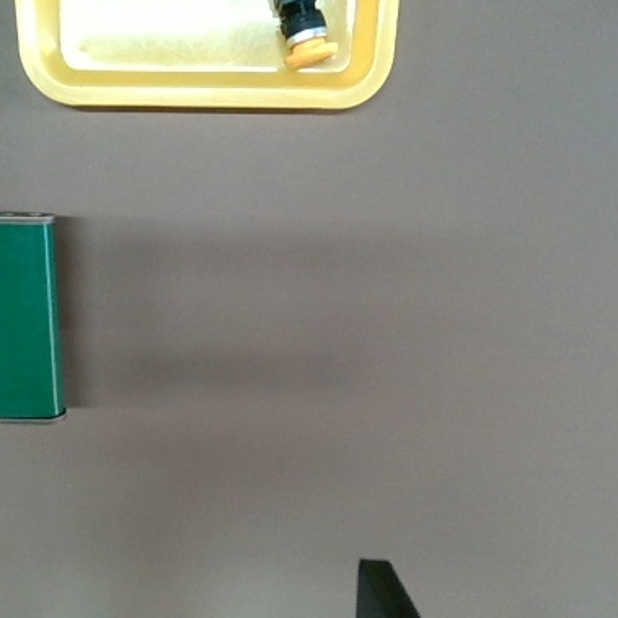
<question>Say whether the yellow tray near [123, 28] is left of the gripper.</question>
<answer>Yes</answer>
<question>How far in front of the tool tip does the yellow tray sit along the tool axis, ignoring sideways offset, in cm? Reply in plain English.</question>
<answer>32.9 centimeters from the fingertips.</answer>
<question>How far above or below the gripper's pointing line does the yellow tray sit in the in-hand camera, in cm? Reply in plain English.</question>
<answer>Should be 25.6 centimeters up.</answer>
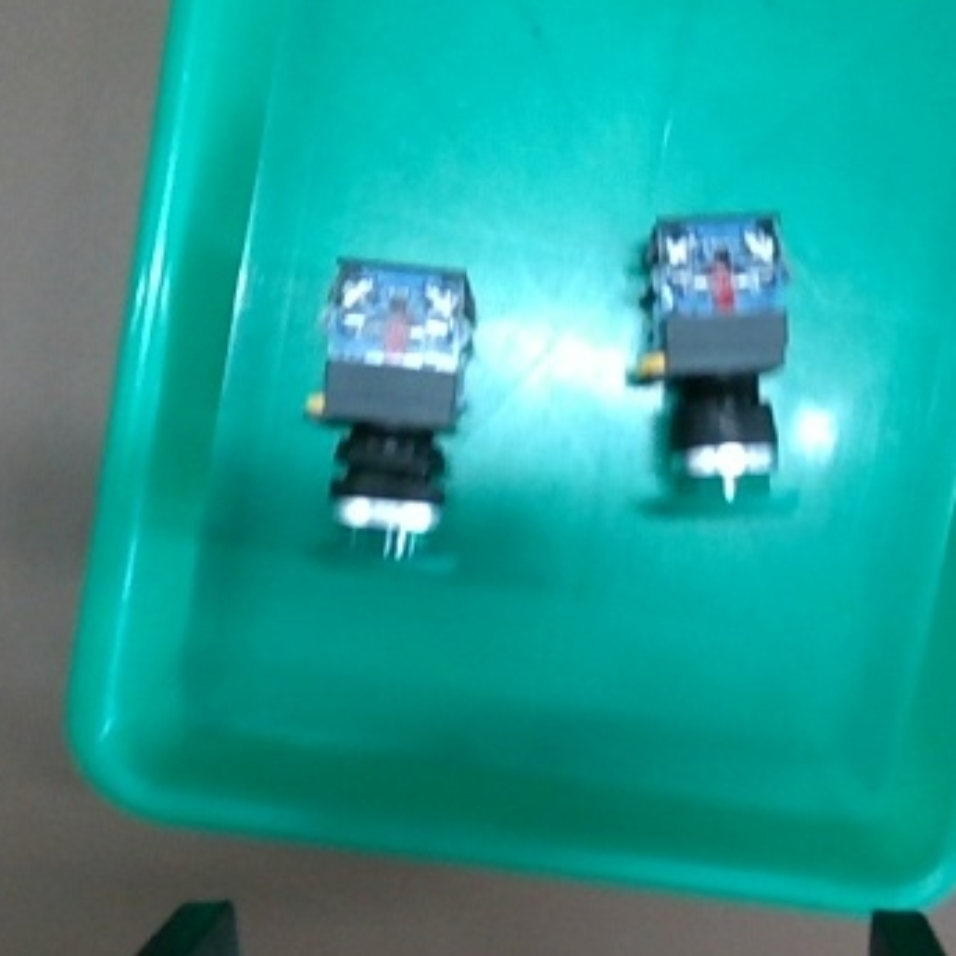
<question>Say whether the green tray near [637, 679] is left of the gripper.</question>
<answer>No</answer>
<question>How far in front of the tool tip does the green tray sit along the tool axis, ignoring sideways offset, in cm? Reply in plain English.</question>
<answer>15.2 centimeters from the fingertips.</answer>
<question>How far above or below the gripper's pointing line does the green tray sit in the in-hand camera, in cm? Reply in plain English.</question>
<answer>Should be 0.4 centimeters up.</answer>
